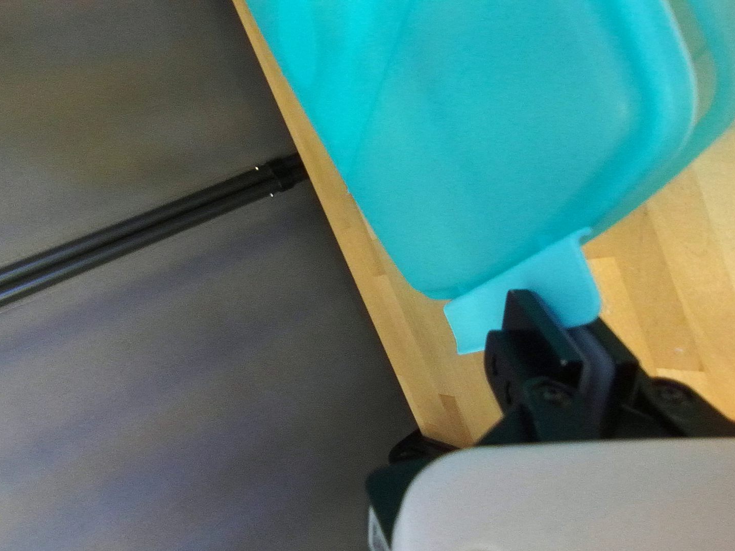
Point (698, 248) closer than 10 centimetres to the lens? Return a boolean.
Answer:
False
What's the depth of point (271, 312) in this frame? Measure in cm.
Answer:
Roughly 70.4 centimetres
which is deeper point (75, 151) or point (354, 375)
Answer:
Point (354, 375)
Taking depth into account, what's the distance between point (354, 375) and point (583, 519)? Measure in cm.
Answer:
Roughly 68.6 centimetres
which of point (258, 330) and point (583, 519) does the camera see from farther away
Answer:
Point (258, 330)
